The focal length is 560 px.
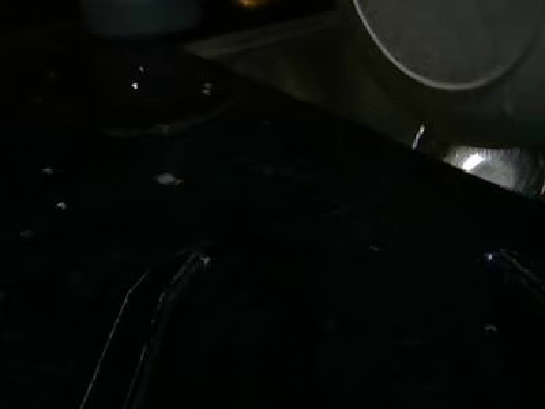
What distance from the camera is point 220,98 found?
1.167 ft

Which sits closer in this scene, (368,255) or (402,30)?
(368,255)

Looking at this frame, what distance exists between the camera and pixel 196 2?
516 millimetres

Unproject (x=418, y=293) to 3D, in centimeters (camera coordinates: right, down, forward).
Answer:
(4.7, 2.8, 17.3)

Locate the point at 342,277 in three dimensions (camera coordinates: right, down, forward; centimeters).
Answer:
(2.4, 2.4, 18.4)

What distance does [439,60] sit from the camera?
0.239 metres

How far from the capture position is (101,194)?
254 mm

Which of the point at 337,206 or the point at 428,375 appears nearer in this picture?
the point at 428,375

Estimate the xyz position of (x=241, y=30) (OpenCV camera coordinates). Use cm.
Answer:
(-3.0, -17.4, 55.4)

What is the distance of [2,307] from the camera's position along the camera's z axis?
7.13 inches

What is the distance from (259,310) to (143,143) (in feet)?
0.525

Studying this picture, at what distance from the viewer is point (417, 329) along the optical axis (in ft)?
0.525

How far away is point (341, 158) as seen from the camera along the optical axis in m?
0.264

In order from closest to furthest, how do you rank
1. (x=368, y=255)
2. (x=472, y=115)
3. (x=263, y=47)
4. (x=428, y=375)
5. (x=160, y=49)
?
(x=428, y=375), (x=368, y=255), (x=472, y=115), (x=160, y=49), (x=263, y=47)

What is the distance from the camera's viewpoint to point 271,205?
0.757 feet

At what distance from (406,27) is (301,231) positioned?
0.369ft

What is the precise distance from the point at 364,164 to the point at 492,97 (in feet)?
0.215

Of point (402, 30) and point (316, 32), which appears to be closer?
point (402, 30)

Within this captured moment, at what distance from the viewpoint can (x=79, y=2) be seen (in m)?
0.482

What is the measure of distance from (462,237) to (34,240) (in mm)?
165

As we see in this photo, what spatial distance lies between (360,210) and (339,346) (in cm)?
7.7

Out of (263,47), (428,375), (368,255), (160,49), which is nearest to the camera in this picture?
(428,375)

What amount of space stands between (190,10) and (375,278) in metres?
0.402
